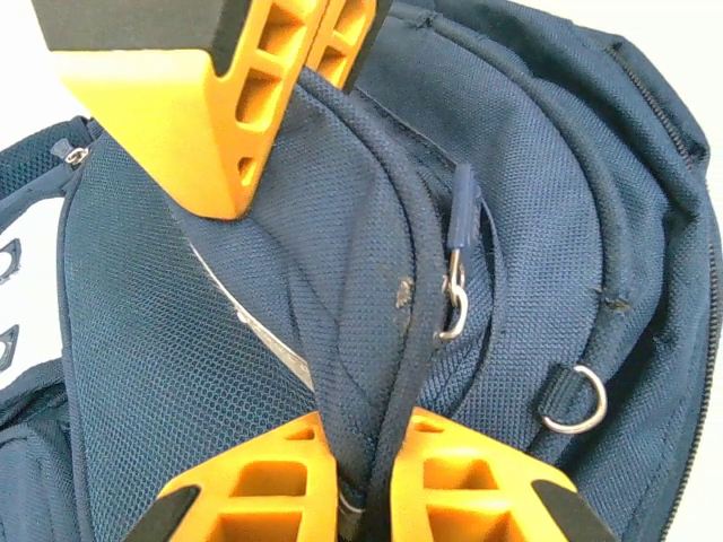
- the surface at (486, 361) z distance from camera: 4.0 in
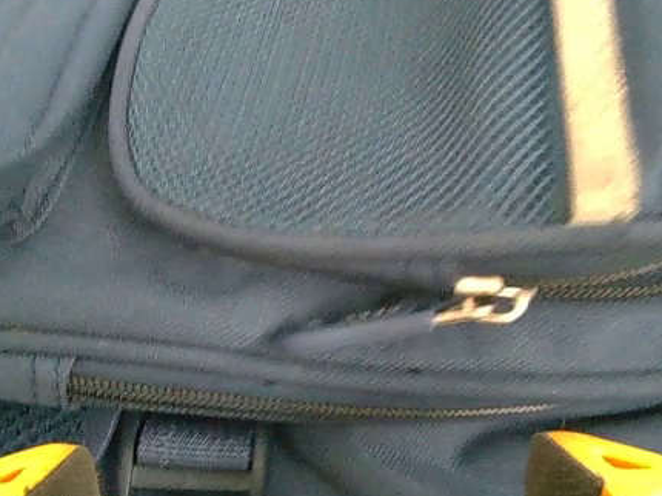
- the surface at (379, 392) z distance from camera: 4.8 in
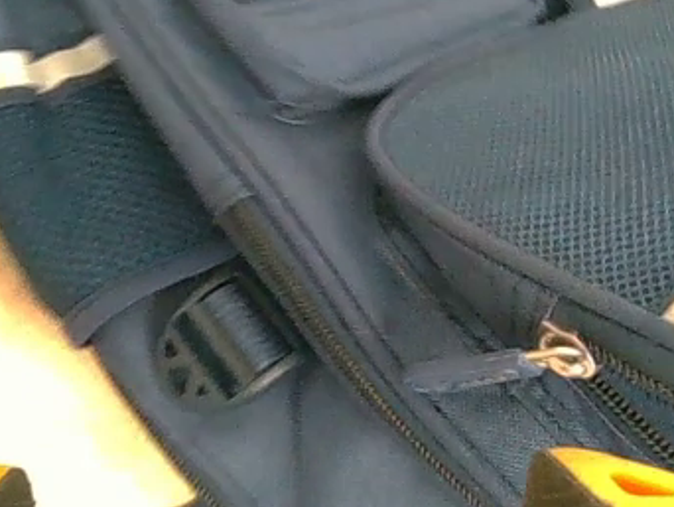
- the surface at (44, 298) z distance from camera: 8.0 in
